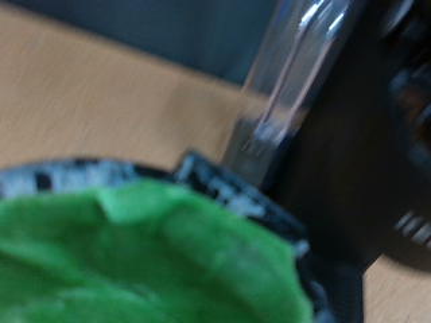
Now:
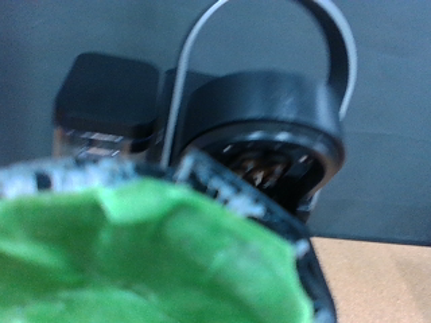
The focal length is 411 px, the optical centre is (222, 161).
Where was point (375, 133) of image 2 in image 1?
out of view
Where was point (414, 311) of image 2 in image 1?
out of view
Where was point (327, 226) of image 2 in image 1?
out of view
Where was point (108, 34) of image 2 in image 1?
out of view
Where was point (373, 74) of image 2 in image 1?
out of view
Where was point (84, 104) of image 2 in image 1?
out of view
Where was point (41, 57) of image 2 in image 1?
out of view
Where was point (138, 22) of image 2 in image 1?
out of view
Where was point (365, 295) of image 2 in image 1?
out of view
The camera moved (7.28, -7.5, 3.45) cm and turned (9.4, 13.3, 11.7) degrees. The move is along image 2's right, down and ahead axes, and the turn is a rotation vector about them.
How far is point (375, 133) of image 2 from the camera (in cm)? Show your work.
Match in image 1: out of view, so can't triangulate
Estimated depth: about 68.0 cm
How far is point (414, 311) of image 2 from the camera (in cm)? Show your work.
Match in image 1: out of view, so can't triangulate
Estimated depth: about 64.8 cm
